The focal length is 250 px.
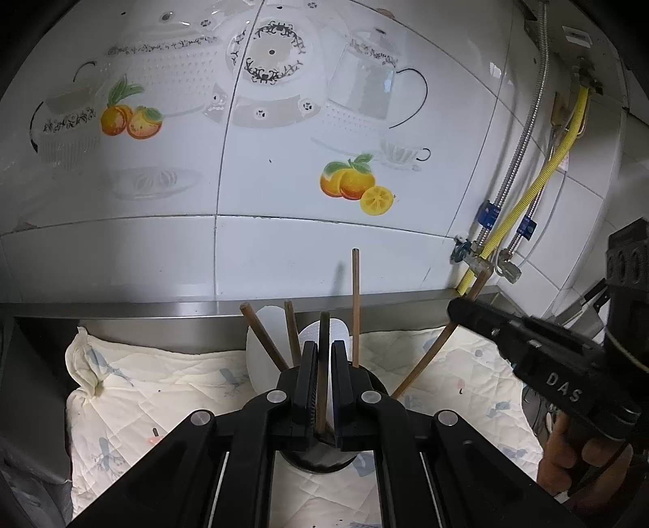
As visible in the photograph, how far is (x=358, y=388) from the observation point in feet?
0.288

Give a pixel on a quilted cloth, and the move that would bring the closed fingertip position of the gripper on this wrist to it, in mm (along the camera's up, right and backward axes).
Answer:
[170,390], offset (-111, -208, -137)

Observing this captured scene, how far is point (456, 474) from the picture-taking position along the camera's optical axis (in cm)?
4.2

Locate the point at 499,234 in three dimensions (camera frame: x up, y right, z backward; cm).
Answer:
(9.0, 33.0, -38.1)

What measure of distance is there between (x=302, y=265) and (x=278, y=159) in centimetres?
13.2

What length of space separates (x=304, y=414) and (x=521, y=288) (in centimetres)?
66.0

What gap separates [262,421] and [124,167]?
235 millimetres

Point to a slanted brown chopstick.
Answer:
(430, 358)

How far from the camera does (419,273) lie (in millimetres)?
397

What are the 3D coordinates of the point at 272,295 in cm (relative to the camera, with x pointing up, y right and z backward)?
(-1.7, -6.7, -31.3)

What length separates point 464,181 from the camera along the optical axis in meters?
0.306

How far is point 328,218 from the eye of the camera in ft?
0.900

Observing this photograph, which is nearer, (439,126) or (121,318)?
(121,318)

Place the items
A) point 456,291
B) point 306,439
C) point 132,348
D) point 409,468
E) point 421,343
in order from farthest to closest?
1. point 456,291
2. point 421,343
3. point 132,348
4. point 306,439
5. point 409,468

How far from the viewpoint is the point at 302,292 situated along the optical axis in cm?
32.8

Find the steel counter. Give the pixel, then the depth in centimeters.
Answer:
(122, 309), 22.2 centimeters

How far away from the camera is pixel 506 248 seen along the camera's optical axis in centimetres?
41.4

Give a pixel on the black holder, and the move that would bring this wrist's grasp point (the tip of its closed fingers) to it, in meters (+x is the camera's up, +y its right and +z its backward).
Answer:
(321, 463), offset (-0.166, -0.004, -0.093)

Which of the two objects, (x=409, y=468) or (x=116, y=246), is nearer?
(x=409, y=468)

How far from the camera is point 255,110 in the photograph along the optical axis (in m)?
0.174

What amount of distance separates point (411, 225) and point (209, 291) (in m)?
0.277

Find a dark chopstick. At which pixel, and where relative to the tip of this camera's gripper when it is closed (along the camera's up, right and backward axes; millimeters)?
[323,366], offset (-9, 0, 5)
